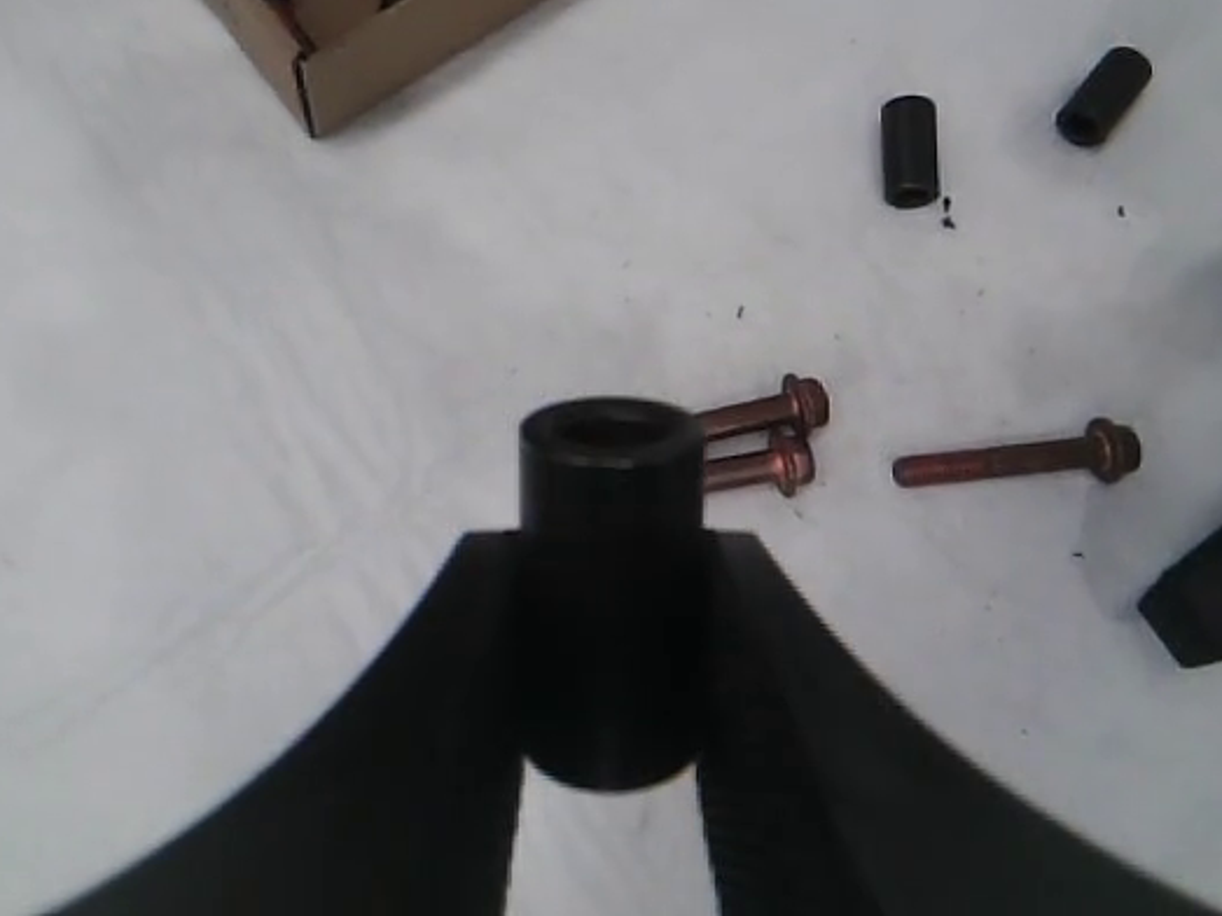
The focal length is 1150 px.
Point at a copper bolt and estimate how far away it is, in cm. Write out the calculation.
Position in the image: (1106, 449)
Endpoints: (909, 455), (1140, 450)
Size in the image = √((1140 - 909)² + (455 - 450)²) = 231 px
True size ≈ 6.9 cm
Depth = focal length × true size / size in the image = 1150 × 6.9 / 231 = 34.4 cm
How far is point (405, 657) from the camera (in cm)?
9.0
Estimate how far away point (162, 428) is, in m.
0.322
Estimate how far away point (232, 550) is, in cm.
31.4
